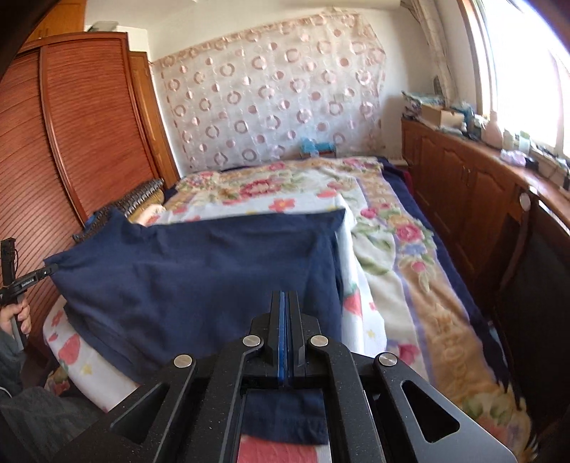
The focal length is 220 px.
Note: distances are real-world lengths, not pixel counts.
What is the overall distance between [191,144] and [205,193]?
1.19 m

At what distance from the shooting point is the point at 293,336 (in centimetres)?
8.0

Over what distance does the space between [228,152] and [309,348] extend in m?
2.28

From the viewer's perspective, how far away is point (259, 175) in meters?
1.33

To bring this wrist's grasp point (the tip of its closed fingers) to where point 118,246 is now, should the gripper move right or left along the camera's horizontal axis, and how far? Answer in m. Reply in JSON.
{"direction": "left", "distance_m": 0.356}

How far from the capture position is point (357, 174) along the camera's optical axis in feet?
3.73

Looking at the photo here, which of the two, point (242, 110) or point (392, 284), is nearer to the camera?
point (392, 284)

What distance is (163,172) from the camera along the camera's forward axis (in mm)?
1355

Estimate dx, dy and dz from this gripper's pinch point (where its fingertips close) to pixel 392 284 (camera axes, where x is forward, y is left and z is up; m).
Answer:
(0.387, -0.282, -0.074)

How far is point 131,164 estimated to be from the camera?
3.460 feet

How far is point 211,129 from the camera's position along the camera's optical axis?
1.93 metres

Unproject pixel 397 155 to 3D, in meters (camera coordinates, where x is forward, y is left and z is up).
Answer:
(1.855, -1.123, 0.857)

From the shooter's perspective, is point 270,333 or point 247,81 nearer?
point 270,333

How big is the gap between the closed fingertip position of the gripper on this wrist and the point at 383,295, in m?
0.45

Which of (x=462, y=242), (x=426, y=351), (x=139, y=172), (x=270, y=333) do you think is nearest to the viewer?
(x=270, y=333)

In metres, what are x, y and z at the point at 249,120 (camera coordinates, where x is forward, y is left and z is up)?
(1.850, 0.331, 1.163)

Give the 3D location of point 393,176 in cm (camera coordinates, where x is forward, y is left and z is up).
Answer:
(107.0, -60.3, 36.5)

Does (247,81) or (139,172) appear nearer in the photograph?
(139,172)

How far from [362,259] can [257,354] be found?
587 millimetres

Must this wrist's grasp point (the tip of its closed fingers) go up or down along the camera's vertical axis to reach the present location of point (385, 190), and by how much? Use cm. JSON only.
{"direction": "up", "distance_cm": 28.0}

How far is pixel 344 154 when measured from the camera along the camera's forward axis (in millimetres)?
1914

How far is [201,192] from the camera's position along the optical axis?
1271 mm

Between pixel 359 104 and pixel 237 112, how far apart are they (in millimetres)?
1145

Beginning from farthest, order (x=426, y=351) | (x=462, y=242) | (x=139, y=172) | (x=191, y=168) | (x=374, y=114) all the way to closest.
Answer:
(x=191, y=168)
(x=374, y=114)
(x=139, y=172)
(x=462, y=242)
(x=426, y=351)

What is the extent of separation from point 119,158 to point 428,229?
1.58 metres

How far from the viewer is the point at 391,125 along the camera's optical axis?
1.69 m

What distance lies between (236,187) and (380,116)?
1.51 meters
